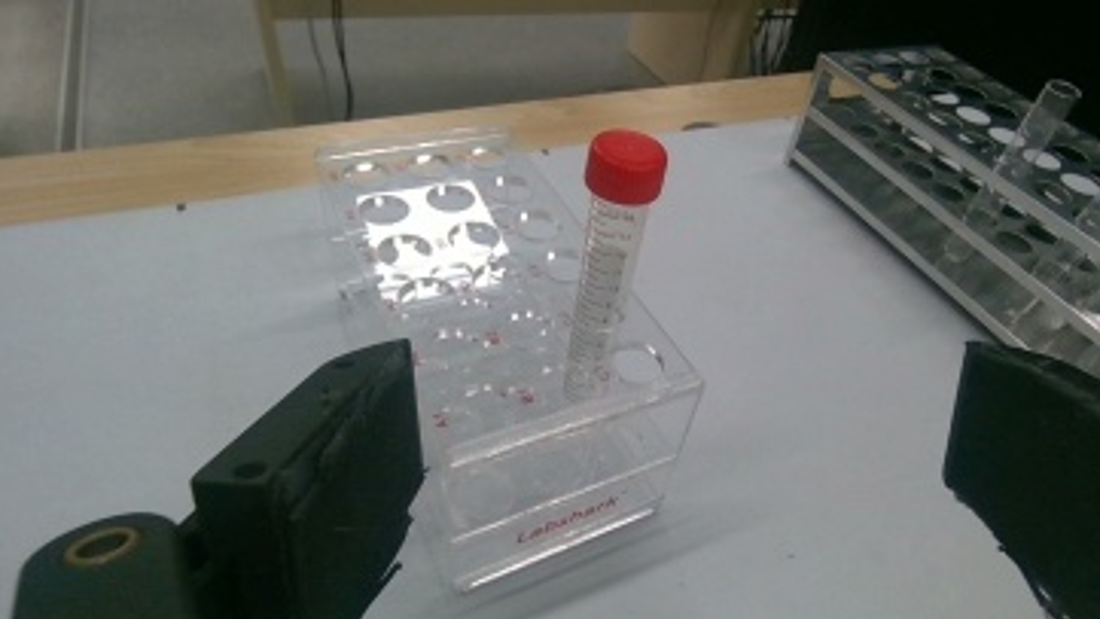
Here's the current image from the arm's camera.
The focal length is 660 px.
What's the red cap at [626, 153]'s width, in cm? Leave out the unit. 2
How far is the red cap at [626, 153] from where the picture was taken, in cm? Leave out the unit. 17
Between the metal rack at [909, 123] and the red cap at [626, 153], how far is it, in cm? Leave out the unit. 25
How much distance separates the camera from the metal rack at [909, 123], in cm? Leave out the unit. 35
